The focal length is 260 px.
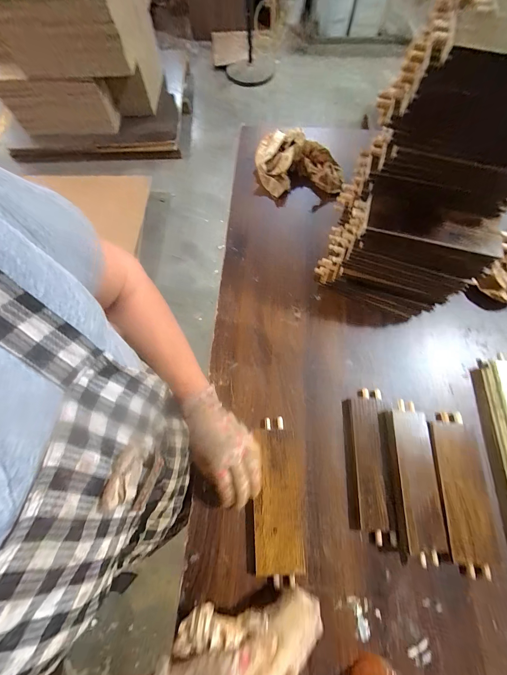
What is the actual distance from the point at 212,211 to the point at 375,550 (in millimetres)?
1707

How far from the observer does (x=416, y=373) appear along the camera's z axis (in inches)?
16.98

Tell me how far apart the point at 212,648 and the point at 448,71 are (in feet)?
1.991

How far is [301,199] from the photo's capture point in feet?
1.850

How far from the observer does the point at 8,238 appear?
0.162m

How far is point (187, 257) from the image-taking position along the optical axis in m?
1.498

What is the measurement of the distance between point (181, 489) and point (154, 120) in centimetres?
230.9

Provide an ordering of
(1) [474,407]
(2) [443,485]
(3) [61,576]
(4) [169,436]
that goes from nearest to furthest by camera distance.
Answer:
1. (3) [61,576]
2. (4) [169,436]
3. (2) [443,485]
4. (1) [474,407]

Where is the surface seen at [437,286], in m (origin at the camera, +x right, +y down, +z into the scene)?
(0.283, -0.080, 0.379)

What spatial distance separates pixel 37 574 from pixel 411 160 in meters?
0.504

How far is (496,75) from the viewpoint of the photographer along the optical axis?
0.736 feet

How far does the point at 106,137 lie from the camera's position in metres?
1.676

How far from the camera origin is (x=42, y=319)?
0.552 ft

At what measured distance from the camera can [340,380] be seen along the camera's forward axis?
43.7 cm

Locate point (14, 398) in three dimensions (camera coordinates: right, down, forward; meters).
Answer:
(-0.132, 0.033, 0.149)

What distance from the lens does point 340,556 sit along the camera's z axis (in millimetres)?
360

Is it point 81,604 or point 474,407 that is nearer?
point 81,604

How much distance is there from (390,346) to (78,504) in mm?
458

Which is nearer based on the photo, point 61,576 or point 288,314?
point 61,576

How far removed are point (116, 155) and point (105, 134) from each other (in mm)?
120

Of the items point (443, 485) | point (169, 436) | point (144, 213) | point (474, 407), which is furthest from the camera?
point (144, 213)

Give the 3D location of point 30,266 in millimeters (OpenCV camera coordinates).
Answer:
(-143, -46, 169)

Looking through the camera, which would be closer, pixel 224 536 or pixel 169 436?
pixel 169 436
